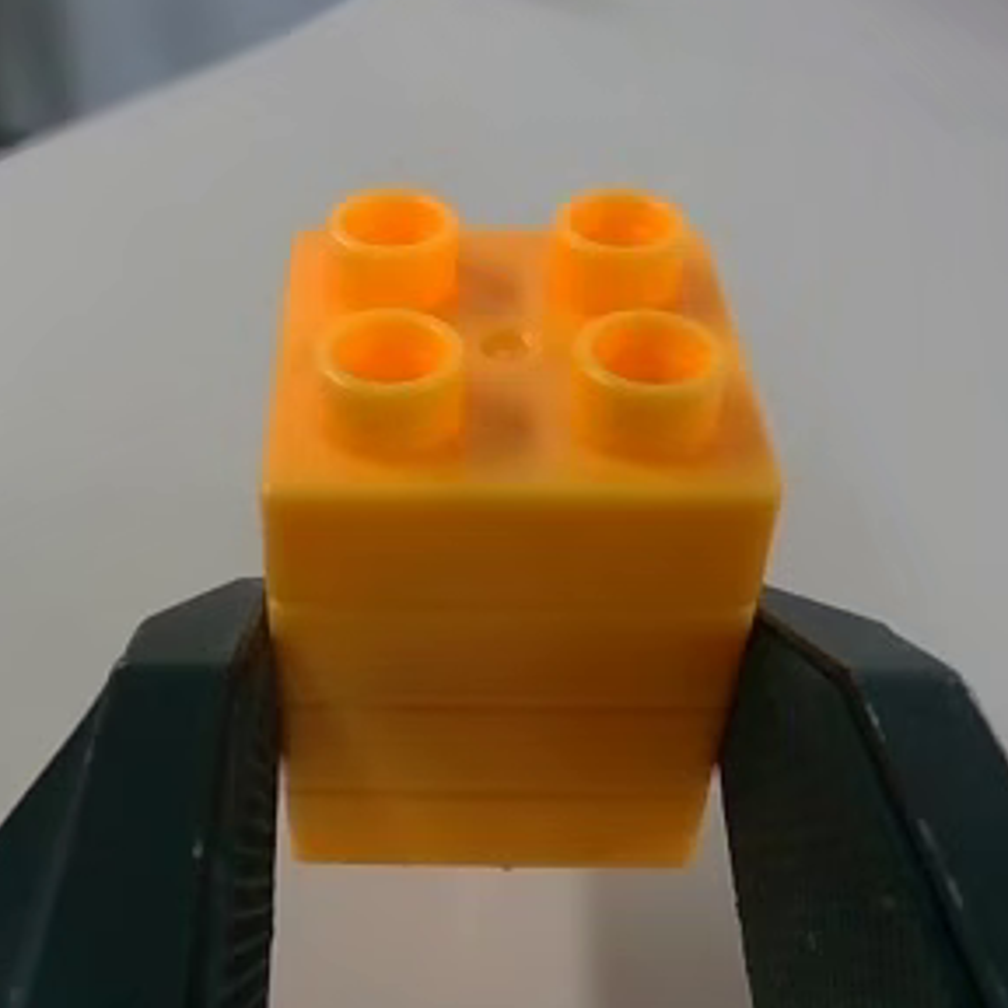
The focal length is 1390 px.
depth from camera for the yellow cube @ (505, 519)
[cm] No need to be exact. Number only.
8
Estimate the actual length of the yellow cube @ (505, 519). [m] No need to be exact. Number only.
0.05
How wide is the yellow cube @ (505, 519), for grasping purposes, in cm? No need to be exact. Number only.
3
